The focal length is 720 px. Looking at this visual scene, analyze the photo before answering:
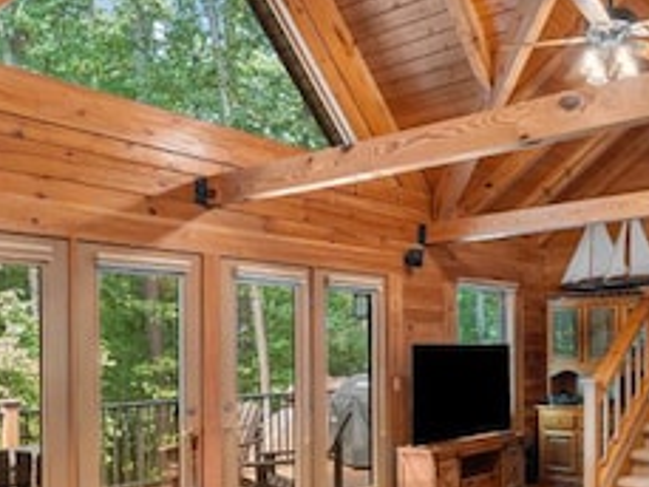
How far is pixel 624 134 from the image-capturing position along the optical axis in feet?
22.8

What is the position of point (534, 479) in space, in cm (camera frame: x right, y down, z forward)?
(222, 252, 711)

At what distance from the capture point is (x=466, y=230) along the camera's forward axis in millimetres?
6338

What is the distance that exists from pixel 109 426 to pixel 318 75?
290cm

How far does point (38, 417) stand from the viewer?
4483 mm

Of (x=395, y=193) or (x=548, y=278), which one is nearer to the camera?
(x=395, y=193)

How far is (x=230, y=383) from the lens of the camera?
5238mm

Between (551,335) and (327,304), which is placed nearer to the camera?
(327,304)

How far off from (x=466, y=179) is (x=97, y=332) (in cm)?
324

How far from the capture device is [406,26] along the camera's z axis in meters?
5.79

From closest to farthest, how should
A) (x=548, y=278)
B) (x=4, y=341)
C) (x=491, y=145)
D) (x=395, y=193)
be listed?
1. (x=491, y=145)
2. (x=4, y=341)
3. (x=395, y=193)
4. (x=548, y=278)

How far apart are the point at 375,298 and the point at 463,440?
1463 millimetres

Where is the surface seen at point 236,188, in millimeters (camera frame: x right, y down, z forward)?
(-491, -325, 5127)

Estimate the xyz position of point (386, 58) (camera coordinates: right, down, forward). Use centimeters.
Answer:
(58, -145, 608)

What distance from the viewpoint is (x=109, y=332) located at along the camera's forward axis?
4839 millimetres

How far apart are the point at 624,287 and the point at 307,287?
3.23 m

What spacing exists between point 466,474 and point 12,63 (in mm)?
4292

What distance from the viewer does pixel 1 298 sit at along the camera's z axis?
4552 mm

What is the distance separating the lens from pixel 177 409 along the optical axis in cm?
505

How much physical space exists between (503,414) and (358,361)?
1657 mm

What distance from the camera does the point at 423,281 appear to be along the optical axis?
6604 mm

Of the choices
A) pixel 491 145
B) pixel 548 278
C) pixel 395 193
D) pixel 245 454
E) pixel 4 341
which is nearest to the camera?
pixel 491 145

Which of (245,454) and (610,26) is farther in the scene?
(245,454)
